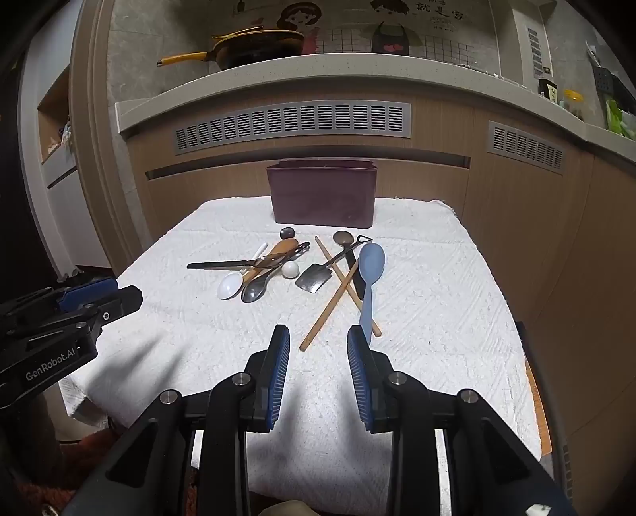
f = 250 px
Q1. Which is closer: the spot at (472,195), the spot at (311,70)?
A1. the spot at (311,70)

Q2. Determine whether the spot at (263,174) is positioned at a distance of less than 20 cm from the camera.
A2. no

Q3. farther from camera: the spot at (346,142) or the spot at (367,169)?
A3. the spot at (346,142)

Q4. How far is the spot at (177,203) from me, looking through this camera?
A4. 62.3 cm

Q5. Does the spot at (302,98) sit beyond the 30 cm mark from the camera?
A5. yes

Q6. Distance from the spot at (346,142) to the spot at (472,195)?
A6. 32.9 cm

